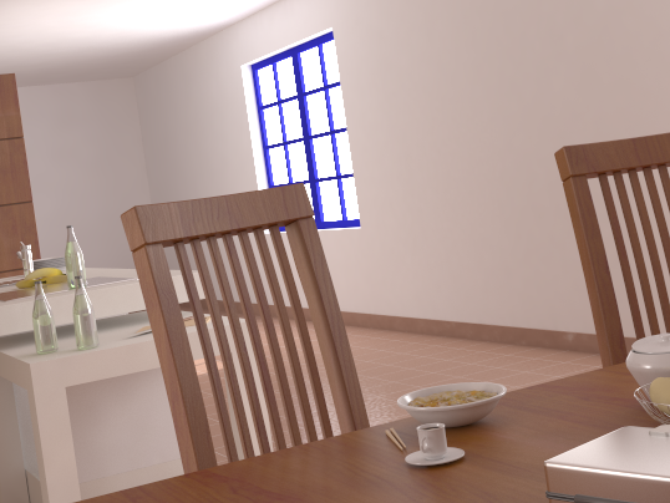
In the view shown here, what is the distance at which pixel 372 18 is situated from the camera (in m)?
7.19

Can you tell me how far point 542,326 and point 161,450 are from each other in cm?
278

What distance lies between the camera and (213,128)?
394 inches

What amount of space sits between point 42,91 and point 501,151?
264 inches

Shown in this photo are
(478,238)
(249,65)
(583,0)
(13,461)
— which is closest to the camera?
(13,461)

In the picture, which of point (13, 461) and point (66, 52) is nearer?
point (13, 461)

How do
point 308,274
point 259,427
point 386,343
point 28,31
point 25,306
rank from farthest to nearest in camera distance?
point 28,31
point 386,343
point 25,306
point 308,274
point 259,427

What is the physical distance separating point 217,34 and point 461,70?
3.74 m

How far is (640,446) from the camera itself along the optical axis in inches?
38.5

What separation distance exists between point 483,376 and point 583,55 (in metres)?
1.66

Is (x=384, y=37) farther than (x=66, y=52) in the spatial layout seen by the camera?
No

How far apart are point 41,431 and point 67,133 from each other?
28.4 feet

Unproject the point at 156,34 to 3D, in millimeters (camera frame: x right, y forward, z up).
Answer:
(-1500, 9138, 1823)

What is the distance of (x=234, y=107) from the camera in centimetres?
949

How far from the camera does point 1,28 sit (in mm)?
7825

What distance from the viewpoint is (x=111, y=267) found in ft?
38.6

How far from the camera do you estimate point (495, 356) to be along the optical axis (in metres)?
6.04

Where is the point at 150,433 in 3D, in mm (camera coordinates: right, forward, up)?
(-660, 3964, -648)

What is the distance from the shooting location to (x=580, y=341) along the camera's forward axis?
229 inches

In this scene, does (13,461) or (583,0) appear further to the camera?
(583,0)

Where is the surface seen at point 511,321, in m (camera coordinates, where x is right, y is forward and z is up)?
(1.00, 6.37, -0.40)

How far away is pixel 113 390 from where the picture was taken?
12.8 ft

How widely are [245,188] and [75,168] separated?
9.41 feet
